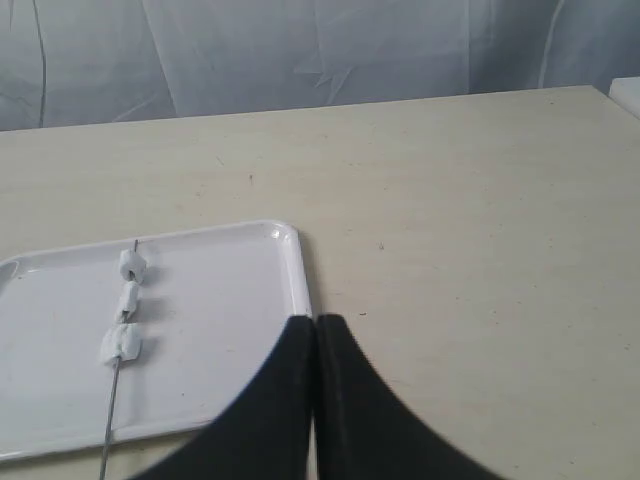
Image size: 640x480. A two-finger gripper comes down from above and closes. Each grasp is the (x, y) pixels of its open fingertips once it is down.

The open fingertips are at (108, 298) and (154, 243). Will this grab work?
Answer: Yes

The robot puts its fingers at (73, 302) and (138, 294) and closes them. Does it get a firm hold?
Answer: No

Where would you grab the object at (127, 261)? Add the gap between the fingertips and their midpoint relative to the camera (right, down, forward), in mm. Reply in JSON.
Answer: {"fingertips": [[112, 269], [153, 268]], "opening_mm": 35, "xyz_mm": [-152, 40, 404]}

